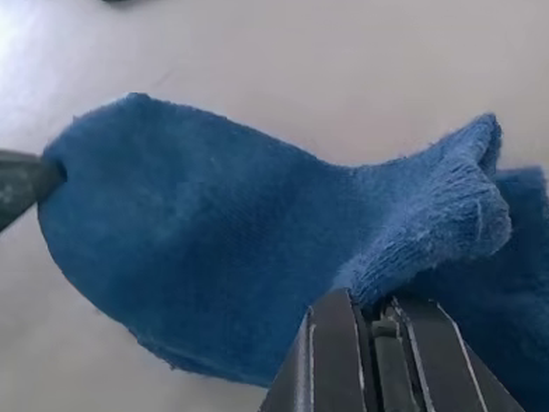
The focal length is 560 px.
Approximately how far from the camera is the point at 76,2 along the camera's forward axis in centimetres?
36.8

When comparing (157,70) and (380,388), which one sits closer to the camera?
(380,388)

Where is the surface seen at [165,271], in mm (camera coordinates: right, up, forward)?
(-28, -17, 145)

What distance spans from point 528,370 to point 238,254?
77 mm

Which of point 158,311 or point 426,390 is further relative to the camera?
point 158,311

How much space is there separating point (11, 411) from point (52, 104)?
17.0 cm

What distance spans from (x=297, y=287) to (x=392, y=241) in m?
0.057

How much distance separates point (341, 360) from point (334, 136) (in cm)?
15.8

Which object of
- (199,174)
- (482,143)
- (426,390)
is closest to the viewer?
(426,390)

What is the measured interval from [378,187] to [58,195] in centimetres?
9.3

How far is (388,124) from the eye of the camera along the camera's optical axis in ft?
0.687

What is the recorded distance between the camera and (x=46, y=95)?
0.321 metres

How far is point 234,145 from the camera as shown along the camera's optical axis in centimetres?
16.6

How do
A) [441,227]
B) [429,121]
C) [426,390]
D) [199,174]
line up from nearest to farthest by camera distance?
1. [426,390]
2. [441,227]
3. [199,174]
4. [429,121]

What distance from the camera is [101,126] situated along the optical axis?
0.529 feet

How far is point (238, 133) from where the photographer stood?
168 mm

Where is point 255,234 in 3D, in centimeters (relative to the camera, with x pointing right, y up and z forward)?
(-0.5, -0.8, 15.2)

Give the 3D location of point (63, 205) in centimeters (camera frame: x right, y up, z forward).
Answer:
(-6.1, 0.0, 16.5)

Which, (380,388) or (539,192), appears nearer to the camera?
(380,388)

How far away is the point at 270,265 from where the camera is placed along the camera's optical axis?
5.79 inches

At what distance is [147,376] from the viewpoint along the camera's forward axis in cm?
19.5

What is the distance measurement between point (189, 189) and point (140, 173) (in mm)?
15

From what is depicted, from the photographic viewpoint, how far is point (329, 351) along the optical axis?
0.227ft
